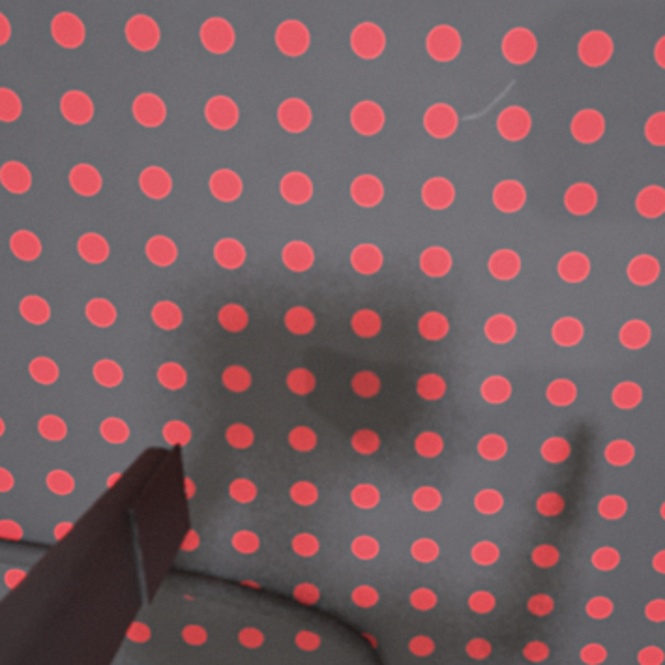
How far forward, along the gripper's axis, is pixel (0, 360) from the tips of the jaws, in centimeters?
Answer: 5.5 cm
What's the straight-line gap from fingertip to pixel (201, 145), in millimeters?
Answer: 88 mm
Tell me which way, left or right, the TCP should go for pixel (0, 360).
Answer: left
